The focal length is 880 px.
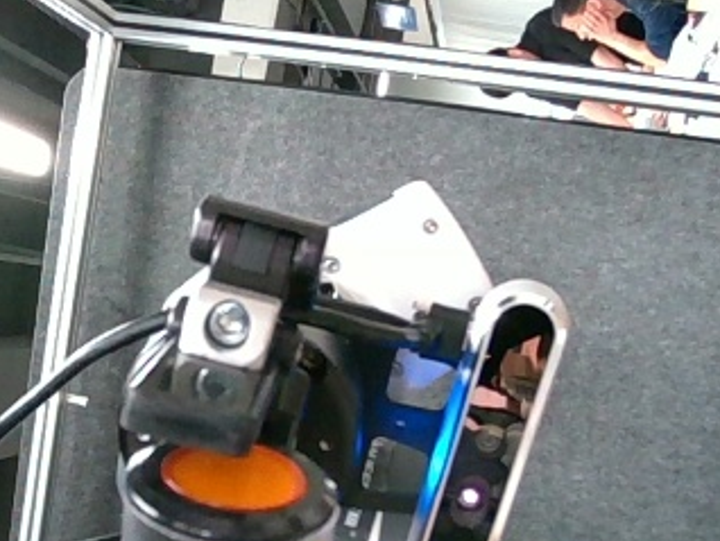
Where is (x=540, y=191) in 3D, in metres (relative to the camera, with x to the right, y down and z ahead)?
(0.279, -0.121, 1.429)

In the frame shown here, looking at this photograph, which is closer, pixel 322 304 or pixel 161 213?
pixel 322 304

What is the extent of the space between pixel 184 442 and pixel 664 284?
51.97 inches

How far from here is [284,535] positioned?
0.451 feet

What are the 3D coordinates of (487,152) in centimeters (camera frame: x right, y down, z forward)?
(20.0, -18.4, 144.8)

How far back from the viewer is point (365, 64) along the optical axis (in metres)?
1.392

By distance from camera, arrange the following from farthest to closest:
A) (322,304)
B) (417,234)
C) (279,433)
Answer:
(417,234) → (322,304) → (279,433)

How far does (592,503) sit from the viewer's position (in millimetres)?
1386

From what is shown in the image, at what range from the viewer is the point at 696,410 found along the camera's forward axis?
1.362 metres

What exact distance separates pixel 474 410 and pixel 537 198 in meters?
1.192

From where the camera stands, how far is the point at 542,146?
4.698ft

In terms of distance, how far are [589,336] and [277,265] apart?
1268 millimetres

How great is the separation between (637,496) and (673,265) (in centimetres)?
35.9

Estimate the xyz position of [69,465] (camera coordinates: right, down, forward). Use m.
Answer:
(-0.524, 0.350, 1.512)

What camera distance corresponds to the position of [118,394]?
59.40 inches

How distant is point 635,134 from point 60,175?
94.1 cm

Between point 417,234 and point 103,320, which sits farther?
point 103,320

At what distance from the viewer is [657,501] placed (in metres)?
1.365

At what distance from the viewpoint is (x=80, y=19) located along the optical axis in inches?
55.49

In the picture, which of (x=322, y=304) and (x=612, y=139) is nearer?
(x=322, y=304)

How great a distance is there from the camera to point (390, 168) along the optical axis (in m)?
1.478

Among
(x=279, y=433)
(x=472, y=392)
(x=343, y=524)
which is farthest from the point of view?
(x=343, y=524)
